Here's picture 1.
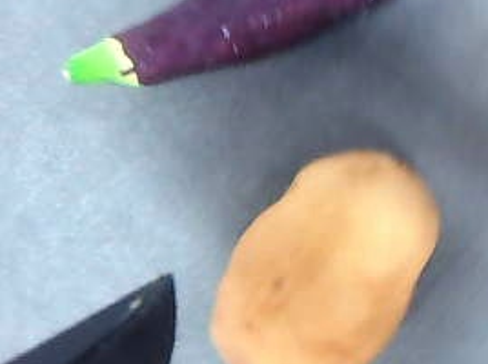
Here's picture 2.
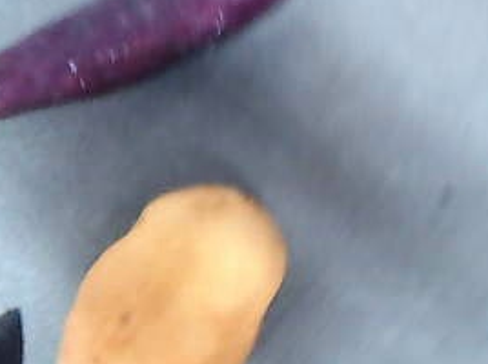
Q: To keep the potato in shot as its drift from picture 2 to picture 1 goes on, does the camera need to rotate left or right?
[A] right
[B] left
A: A
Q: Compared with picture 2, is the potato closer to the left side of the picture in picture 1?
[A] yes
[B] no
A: B
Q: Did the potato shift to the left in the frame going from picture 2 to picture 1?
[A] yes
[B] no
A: B
